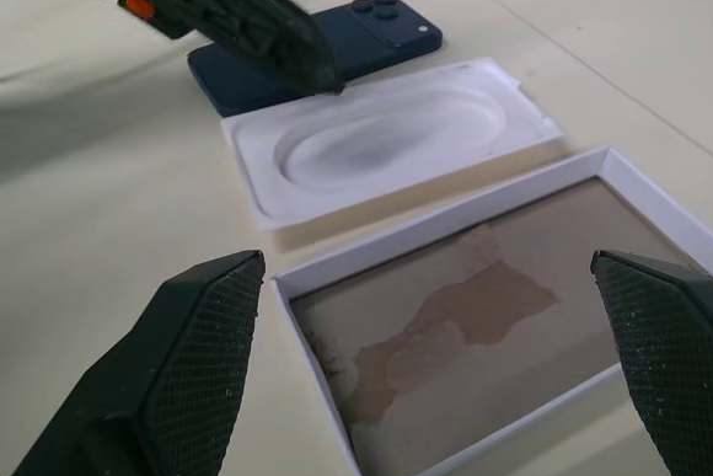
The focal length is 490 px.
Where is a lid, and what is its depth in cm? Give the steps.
Pixel: (315, 156)
Endpoints: (243, 176), (528, 98)
Size in the image = sqrt((528 - 243)^2 + (176 - 98)^2) = 295 px
Physical size ≈ 17.7 cm
Depth = focal length * physical size / size in the image = 490 * 17.7 / 295 = 29.4 cm
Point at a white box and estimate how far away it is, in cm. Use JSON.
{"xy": [605, 165], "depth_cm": 25.8}
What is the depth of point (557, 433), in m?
0.17
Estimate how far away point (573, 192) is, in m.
0.25
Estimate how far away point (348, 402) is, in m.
0.18
